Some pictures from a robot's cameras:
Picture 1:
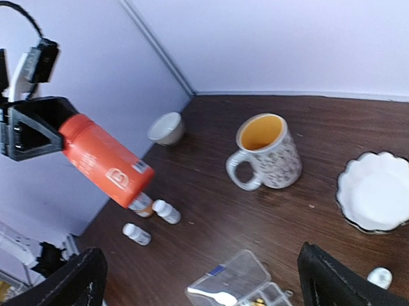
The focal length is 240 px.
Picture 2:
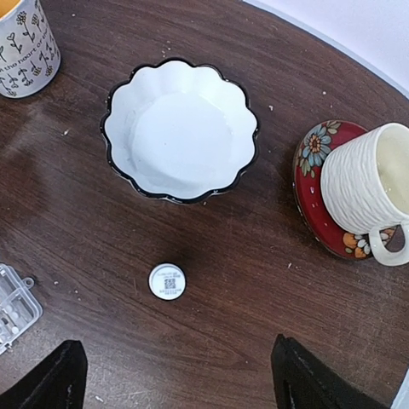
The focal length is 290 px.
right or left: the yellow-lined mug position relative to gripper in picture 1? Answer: Right
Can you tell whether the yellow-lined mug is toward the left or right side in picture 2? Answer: Left
